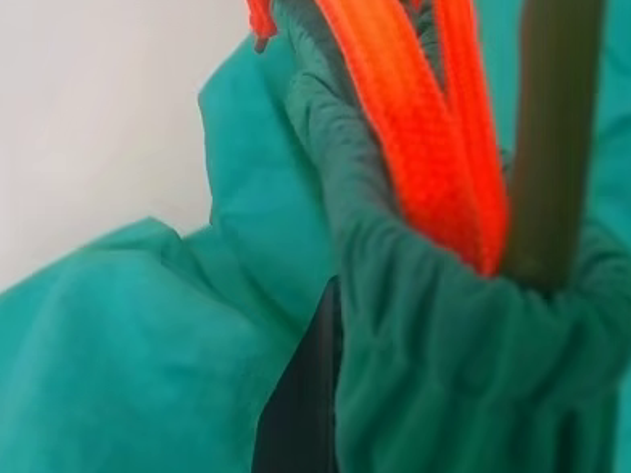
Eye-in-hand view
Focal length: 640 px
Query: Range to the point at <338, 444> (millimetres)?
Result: Its depth is about 61 millimetres.
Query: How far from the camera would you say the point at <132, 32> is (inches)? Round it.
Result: Maybe 10 inches.
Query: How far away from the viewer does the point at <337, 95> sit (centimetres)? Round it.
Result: Approximately 7 centimetres.
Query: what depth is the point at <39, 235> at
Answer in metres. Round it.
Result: It's about 0.24 metres away.
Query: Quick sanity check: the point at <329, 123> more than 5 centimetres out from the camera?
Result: yes
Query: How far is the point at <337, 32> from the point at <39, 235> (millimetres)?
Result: 198 millimetres or so.
